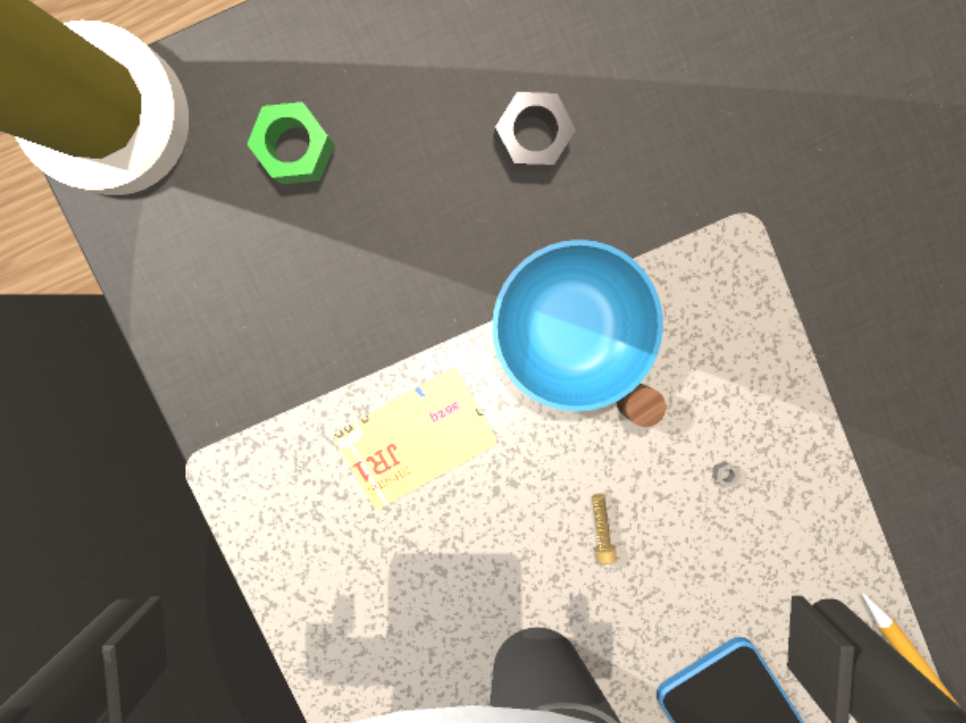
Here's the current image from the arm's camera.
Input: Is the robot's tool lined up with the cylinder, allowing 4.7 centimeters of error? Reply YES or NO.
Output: NO
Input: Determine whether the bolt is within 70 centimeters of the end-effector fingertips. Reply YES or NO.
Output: YES
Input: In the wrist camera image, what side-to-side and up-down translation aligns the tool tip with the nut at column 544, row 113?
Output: Right 4.1 centimeters, up 15.1 centimeters
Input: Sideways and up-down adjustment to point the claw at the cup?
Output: Right 3.9 centimeters, down 14.9 centimeters
